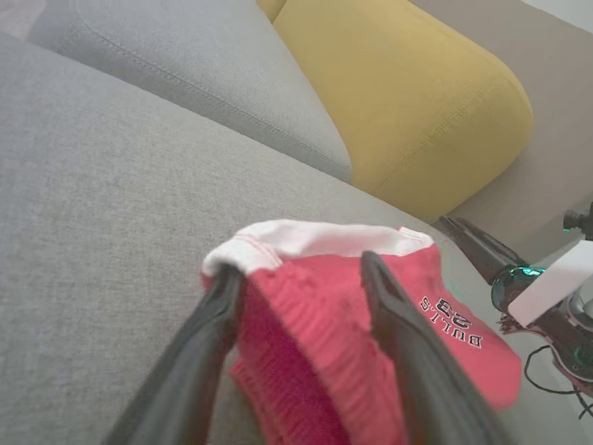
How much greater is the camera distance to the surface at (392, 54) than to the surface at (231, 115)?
238 millimeters.
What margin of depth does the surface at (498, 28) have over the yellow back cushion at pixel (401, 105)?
189 millimeters.
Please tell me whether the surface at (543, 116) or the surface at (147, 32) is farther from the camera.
The surface at (543, 116).
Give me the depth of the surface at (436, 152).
609 millimeters.
